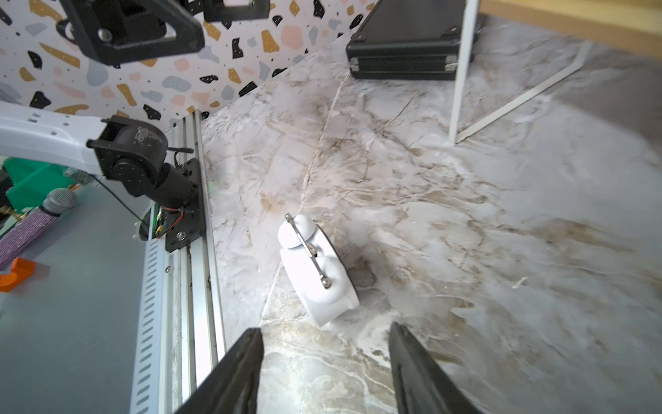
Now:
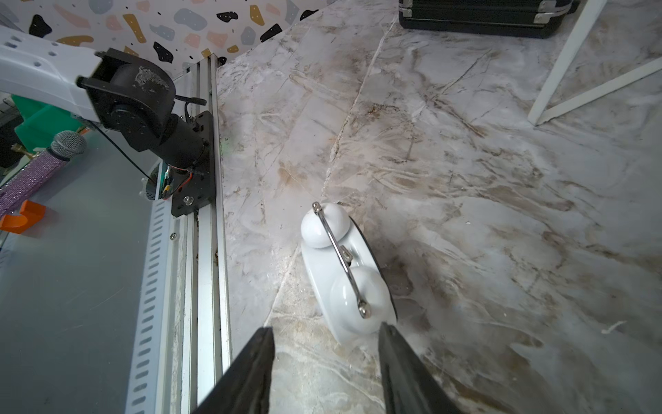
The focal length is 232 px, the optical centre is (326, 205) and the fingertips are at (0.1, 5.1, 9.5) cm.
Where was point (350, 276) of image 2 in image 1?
[315, 263]
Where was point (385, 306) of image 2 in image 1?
[342, 279]
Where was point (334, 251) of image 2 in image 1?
[303, 248]
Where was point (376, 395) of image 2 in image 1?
[354, 371]
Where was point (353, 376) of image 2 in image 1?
[334, 359]
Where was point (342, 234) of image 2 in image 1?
[309, 235]
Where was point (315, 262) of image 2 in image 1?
[290, 259]
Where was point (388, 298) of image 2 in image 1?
[346, 276]
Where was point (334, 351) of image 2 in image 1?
[316, 342]
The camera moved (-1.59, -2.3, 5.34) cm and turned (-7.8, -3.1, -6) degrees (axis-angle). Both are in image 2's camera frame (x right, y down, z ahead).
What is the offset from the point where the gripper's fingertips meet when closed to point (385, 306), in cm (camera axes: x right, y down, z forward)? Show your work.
Match in image 1: (342, 279)
Lens distortion: small
With the camera's turn undone = (342, 279) rotated by (7.8, 3.1, 6) degrees = (348, 248)
Shift in y = 248 - 306 = -58 px
Pixels from centre = 248 - 205 = 43 px
Depth = (focal length · move down - pixels from centre · move ahead) / shift = (232 · (-2.3) - 43 · 5.34) / (-58) = (-533.6 - 229.62) / (-58) = -763.22 / (-58) = 13.2 cm
Right of the camera ≈ 3.4 cm
Down from the camera ≈ 5.3 cm
Offset = (right, down, depth) - fingertips = (3.4, 5.3, 13.2) - (0.1, 5.1, 9.5) = (3.3, 0.2, 3.7) cm
Between the fingers? no
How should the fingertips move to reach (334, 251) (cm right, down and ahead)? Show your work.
Match in image 1: (303, 248)
Lens distortion: small
With the camera's turn undone = (303, 248) rotated by (7.8, 3.1, 6) degrees = (313, 214)
Shift in y = 214 - 251 = -37 px
Pixels from centre = 214 - 205 = 9 px
Depth = (focal length · move down - pixels from centre · move ahead) / shift = (232 · (-2.3) - 9 · 5.34) / (-37) = (-533.6 - 48.06) / (-37) = -581.66 / (-37) = 15.7 cm
Right of the camera ≈ 0.5 cm
Down from the camera ≈ 2.9 cm
Offset = (right, down, depth) - fingertips = (0.5, 2.9, 15.7) - (0.1, 5.1, 9.5) = (0.4, -2.2, 6.2) cm
Between the fingers? no
